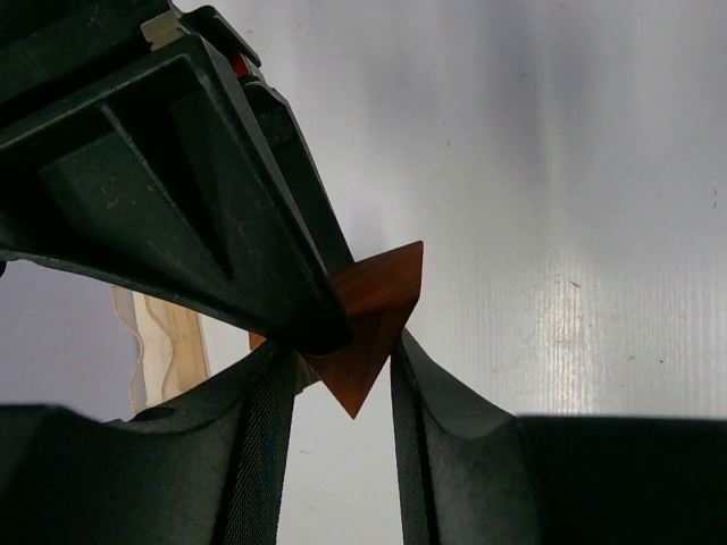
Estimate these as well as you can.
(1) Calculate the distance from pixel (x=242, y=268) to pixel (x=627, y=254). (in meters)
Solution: 0.260 meters
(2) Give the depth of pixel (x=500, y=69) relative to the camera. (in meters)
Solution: 0.310 meters
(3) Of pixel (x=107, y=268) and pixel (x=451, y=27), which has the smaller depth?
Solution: Pixel (x=107, y=268)
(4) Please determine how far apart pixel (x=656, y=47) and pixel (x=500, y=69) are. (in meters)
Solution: 0.092 meters
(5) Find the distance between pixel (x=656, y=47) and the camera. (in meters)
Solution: 0.258 meters
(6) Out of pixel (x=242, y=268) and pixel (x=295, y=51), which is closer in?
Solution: Pixel (x=242, y=268)
